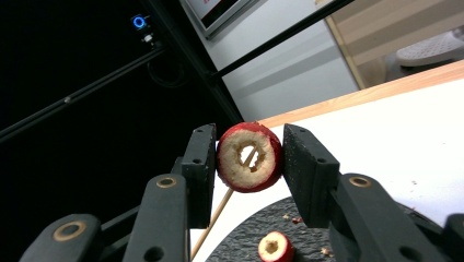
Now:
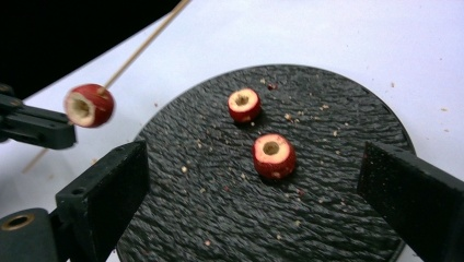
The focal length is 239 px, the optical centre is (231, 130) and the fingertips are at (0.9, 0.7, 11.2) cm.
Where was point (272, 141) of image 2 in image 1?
out of view
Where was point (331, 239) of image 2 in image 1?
out of view
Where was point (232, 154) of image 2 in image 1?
out of view
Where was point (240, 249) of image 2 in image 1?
out of view
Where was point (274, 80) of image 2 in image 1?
[296, 212]
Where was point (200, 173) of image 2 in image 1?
out of view
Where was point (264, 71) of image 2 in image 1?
[284, 205]
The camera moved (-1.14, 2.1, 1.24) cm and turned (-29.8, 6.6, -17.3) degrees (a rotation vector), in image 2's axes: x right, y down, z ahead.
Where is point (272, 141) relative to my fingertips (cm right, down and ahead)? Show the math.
Match in image 1: out of view, so can't triangulate
Estimated depth ≈ 16.3 cm
Right of the camera = (x - centre x) · depth / focal length = (272 - 231) · 16.3 / 239 = 2.8 cm
Down from the camera = (y - centre y) · depth / focal length = (141 - 130) · 16.3 / 239 = 0.8 cm
From the fingertips = (right, down, depth) - fingertips = (2.8, 0.8, 16.3) - (0.9, 0.7, 11.2) = (1.9, 0.1, 5.1) cm
Between the fingers? no
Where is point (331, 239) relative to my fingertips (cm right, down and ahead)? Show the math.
Match in image 1: out of view, so can't triangulate
Estimated depth ≈ 12.5 cm
Right of the camera = (x - centre x) · depth / focal length = (331 - 231) · 12.5 / 239 = 5.2 cm
Down from the camera = (y - centre y) · depth / focal length = (239 - 130) · 12.5 / 239 = 5.7 cm
From the fingertips = (right, down, depth) - fingertips = (5.2, 5.7, 12.5) - (0.9, 0.7, 11.2) = (4.3, 5.0, 1.3) cm
Between the fingers? no
